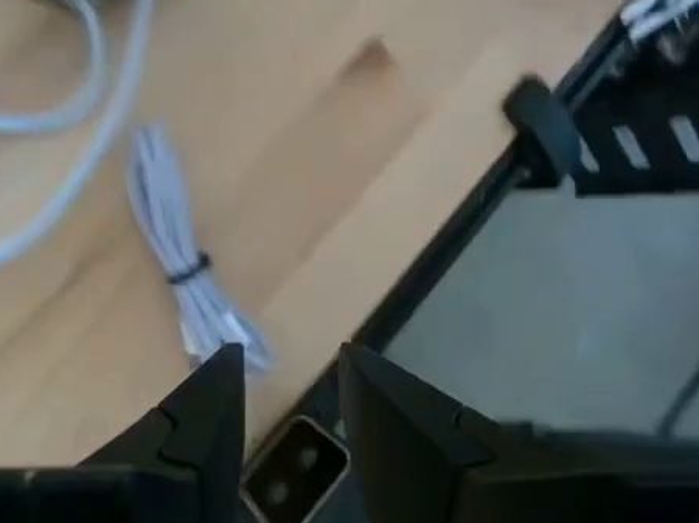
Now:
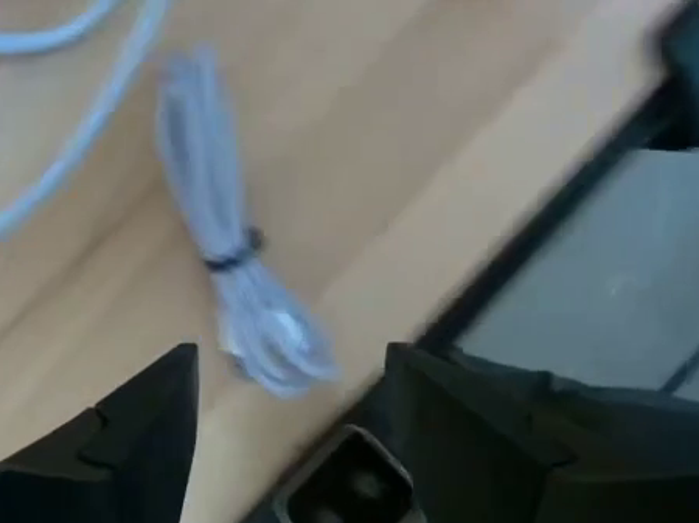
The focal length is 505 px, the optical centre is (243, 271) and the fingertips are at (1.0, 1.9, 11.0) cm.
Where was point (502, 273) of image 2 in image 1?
[413, 289]
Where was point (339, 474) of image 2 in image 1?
[288, 453]
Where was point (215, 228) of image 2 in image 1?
[174, 251]
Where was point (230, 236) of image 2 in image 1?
[185, 257]
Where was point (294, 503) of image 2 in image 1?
[252, 483]
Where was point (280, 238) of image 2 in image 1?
[223, 259]
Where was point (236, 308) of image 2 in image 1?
[193, 314]
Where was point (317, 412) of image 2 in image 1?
[269, 404]
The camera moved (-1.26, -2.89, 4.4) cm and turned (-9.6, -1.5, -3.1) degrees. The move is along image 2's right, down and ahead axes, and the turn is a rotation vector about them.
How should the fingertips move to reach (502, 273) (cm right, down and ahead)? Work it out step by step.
In image 1: (413, 289)
Lens distortion: small
Corrected for the turn = (413, 289) rotated by (9.6, 1.5, 3.1) degrees = (430, 214)
Disparity in x = 430 - 502 = -72 px
Pixels from centre = 430 - 243 = 187 px
Depth = (focal length * move right - pixels from centre * move ahead) / disparity = (505 * (-1.26) - 187 * 4.4) / (-72) = (-636.3 - 822.8) / (-72) = -1459.1 / (-72) = 20.3 cm
Right of the camera = (x - centre x) * depth / focal length = (502 - 243) * 20.3 / 505 = 10.4 cm
Down from the camera = (y - centre y) * depth / focal length = (273 - 271) * 20.3 / 505 = 0.1 cm
From the fingertips = (right, down, depth) - fingertips = (10.4, 0.1, 20.3) - (1.0, 1.9, 11.0) = (9.4, -1.8, 9.3) cm
Between the fingers? no
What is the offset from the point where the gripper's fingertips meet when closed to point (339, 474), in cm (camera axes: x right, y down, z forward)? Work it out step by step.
In image 1: (288, 453)
Lens distortion: small
Corrected for the turn = (288, 453) rotated by (9.6, 1.5, 3.1) degrees = (292, 365)
Disparity in y = 365 - 474 = -109 px
Pixels from centre = 365 - 271 = 94 px
Depth = (focal length * move down - pixels from centre * move ahead) / disparity = (505 * (-2.89) - 94 * 4.4) / (-109) = (-1459.45 - 413.6) / (-109) = -1873.05 / (-109) = 17.2 cm
Right of the camera = (x - centre x) * depth / focal length = (339 - 243) * 17.2 / 505 = 3.3 cm
Down from the camera = (y - centre y) * depth / focal length = (474 - 271) * 17.2 / 505 = 6.9 cm
From the fingertips = (right, down, depth) - fingertips = (3.3, 6.9, 17.2) - (1.0, 1.9, 11.0) = (2.3, 5.0, 6.2) cm
Between the fingers? no
